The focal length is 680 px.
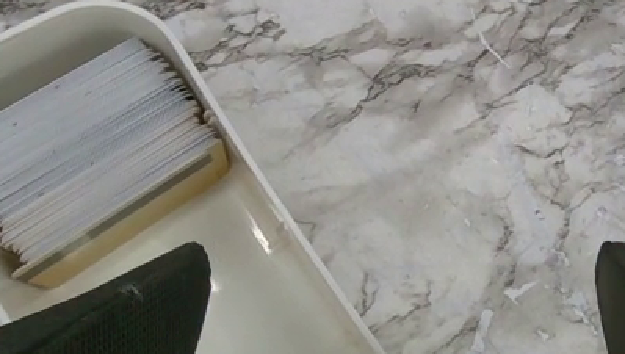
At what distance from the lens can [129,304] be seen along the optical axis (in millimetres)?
116

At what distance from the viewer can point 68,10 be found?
0.273 m

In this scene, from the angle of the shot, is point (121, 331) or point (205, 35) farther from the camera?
point (205, 35)

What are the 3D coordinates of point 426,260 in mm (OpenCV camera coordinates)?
(58, 43, 341)

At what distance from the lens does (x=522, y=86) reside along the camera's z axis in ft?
1.198

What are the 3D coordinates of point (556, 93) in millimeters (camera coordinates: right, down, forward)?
(138, -47, 366)

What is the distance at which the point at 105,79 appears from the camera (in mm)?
289

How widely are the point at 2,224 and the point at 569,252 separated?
0.261 metres

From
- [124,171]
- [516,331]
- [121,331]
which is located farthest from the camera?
[516,331]

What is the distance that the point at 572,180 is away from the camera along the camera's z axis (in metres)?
0.355

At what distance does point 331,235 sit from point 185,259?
7.97 inches

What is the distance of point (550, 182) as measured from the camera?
13.95 inches

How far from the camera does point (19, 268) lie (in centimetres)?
28.4

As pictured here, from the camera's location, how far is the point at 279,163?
347mm

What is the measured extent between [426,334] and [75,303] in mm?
246

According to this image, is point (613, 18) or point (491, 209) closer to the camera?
point (491, 209)

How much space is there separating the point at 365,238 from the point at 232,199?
67mm

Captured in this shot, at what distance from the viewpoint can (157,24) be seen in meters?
0.273

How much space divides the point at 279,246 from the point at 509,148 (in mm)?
133

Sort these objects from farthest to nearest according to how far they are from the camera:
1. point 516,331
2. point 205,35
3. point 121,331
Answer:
point 205,35 → point 516,331 → point 121,331

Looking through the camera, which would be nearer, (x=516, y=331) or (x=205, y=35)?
(x=516, y=331)

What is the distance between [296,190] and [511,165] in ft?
0.377

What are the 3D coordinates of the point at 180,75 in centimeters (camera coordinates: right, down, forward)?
(-5.2, -4.1, 29.2)
